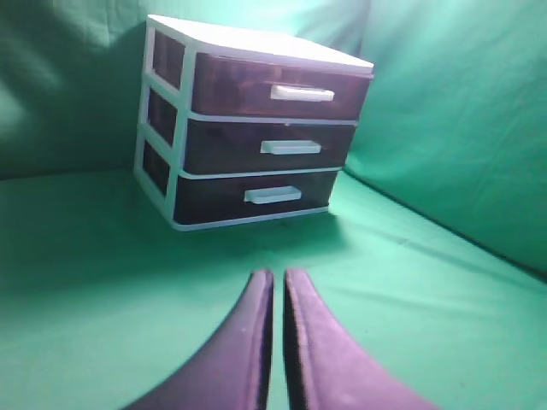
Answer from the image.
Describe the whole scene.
A small cabinet with three dark, see-through drawers and a white frame stands on a green surface, with a green backdrop behind it. Each drawer has a pale handle on its front. Two dark, narrow gripper fingers reach in from the bottom of the view.
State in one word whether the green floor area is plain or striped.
Plain
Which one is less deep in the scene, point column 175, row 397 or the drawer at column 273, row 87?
Looks like point column 175, row 397.
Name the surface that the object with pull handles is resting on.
a green surface
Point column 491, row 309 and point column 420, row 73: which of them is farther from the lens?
Point column 420, row 73 is further away.
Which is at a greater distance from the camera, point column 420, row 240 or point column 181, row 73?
Point column 420, row 240, it's more distant.
